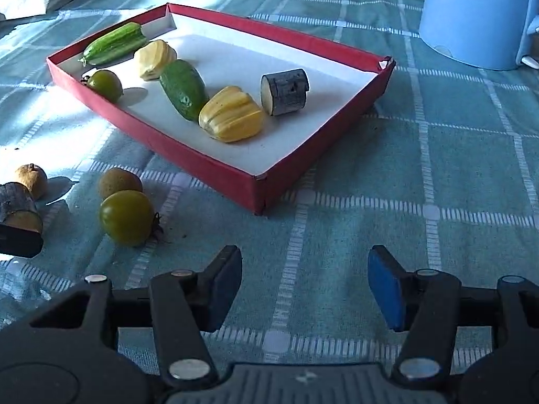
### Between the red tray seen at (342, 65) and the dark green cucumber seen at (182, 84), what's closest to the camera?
dark green cucumber

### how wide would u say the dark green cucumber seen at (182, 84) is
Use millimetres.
33

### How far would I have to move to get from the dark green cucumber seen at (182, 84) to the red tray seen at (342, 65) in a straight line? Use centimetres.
15.2

